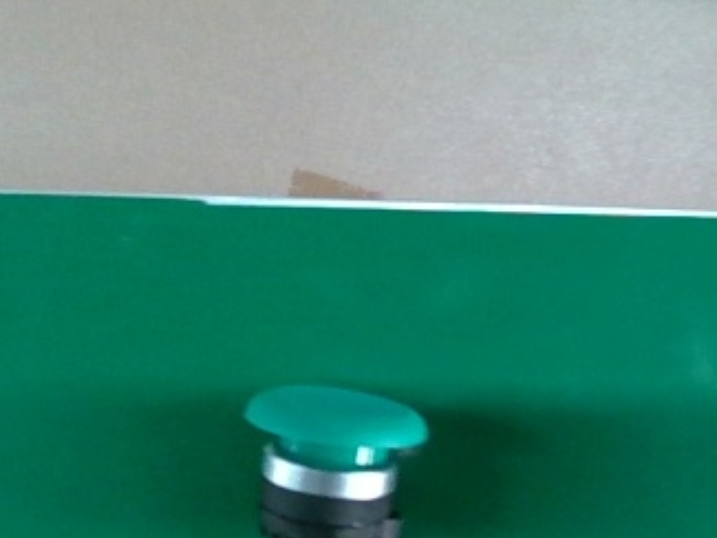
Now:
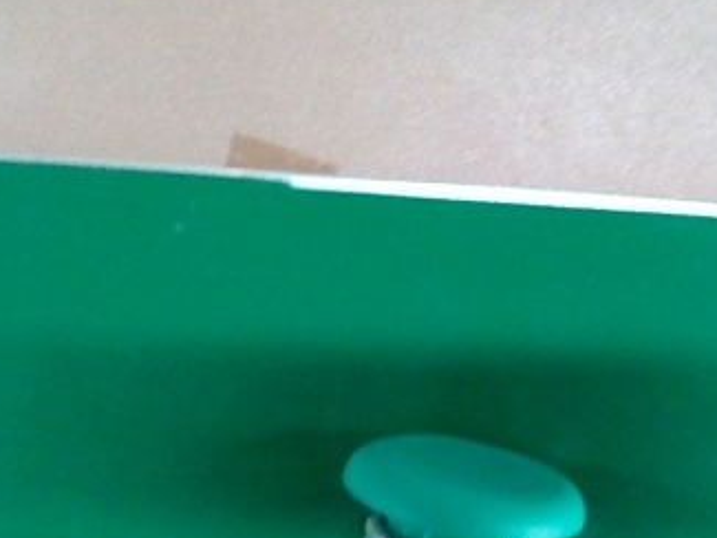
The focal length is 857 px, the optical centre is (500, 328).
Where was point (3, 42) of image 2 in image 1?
[100, 103]
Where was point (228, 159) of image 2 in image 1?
[290, 191]
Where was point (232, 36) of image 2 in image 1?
[291, 90]
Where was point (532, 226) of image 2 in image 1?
[549, 228]
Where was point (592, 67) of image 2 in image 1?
[586, 105]
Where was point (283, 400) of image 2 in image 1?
[363, 369]
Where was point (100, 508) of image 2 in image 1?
[221, 461]
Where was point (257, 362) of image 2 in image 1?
[341, 341]
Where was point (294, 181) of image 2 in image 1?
[366, 202]
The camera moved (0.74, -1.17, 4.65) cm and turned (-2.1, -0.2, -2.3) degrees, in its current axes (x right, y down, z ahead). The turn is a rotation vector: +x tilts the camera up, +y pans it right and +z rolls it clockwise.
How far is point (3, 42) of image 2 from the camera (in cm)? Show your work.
Match in image 1: (100, 103)
Lens distortion: small
With the camera's turn undone = (100, 103) rotated by (2.1, 0.2, 2.3) degrees = (109, 53)
Disparity in x = 109 − 3 = 106 px
Pixels from centre = 109 − 500 = -391 px
Depth = (focal length × move right − pixels from centre × move ahead) ÷ disparity = (857 × 0.74 − (-391) × 4.65) ÷ 106 = (634.18 − (-1818.15)) ÷ 106 = 2452.33 ÷ 106 = 23.1 cm
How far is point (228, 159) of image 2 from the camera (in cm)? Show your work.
Match in image 1: (290, 191)
Lens distortion: small
With the camera's turn undone = (290, 191) rotated by (2.1, 0.2, 2.3) degrees = (298, 150)
Disparity in x = 298 − 228 = 70 px
Pixels from centre = 298 − 500 = -202 px
Depth = (focal length × move right − pixels from centre × move ahead) ÷ disparity = (857 × 0.74 − (-202) × 4.65) ÷ 70 = (634.18 − (-939.3)) ÷ 70 = 1573.48 ÷ 70 = 22.5 cm
